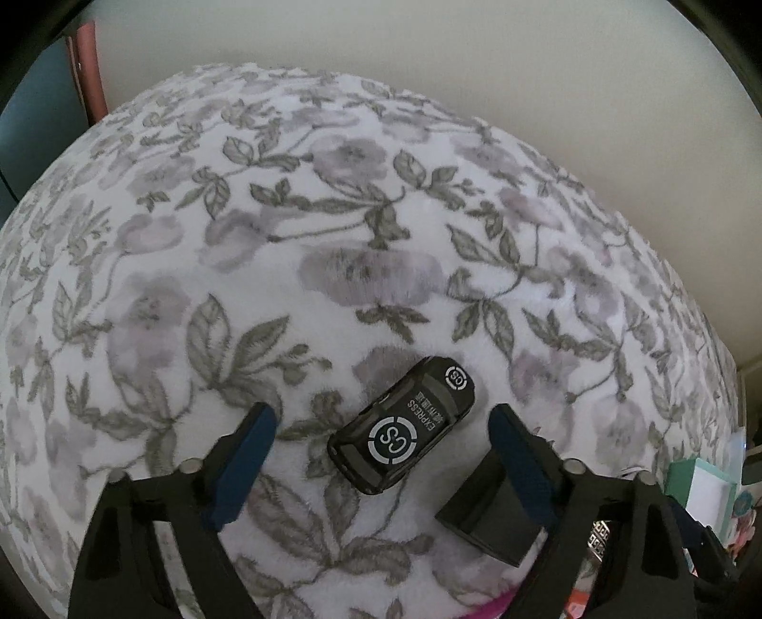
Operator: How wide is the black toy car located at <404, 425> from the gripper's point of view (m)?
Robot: 0.029 meters.
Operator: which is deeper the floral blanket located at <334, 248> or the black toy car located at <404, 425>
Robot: The floral blanket.
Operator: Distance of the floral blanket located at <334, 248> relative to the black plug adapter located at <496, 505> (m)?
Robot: 0.145 meters.
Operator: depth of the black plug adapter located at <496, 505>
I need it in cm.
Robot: 9.5 centimeters.
